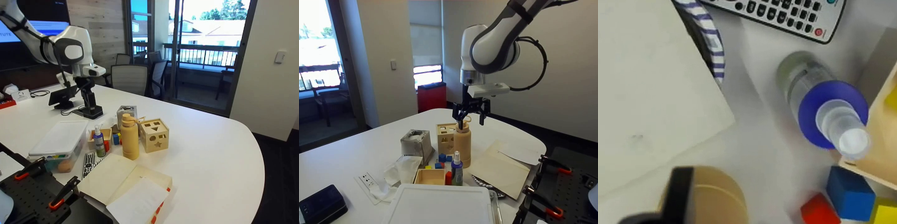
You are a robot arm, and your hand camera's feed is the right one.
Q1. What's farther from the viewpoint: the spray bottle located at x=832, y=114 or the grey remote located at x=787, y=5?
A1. The grey remote.

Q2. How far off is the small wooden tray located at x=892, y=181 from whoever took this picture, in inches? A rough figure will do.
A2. 17 inches.

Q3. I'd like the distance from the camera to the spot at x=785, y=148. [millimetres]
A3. 480 millimetres.

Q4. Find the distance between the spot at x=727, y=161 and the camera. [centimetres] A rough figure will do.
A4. 48 centimetres.

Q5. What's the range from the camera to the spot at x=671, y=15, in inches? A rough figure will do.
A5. 16 inches.

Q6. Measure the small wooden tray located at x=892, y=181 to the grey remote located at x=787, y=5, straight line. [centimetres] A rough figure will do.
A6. 19 centimetres.

